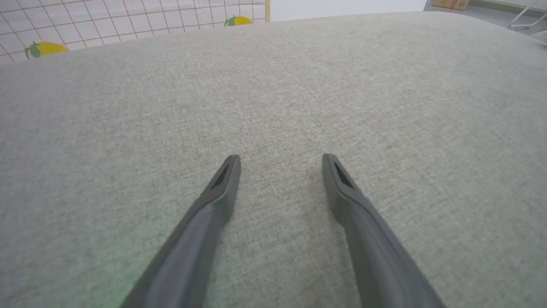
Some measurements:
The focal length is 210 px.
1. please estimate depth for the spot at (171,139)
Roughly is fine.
Close to 11 centimetres.
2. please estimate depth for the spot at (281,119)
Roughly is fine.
Close to 12 centimetres.
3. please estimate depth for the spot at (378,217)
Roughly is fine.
Close to 7 centimetres.
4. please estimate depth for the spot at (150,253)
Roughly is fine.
Close to 7 centimetres.
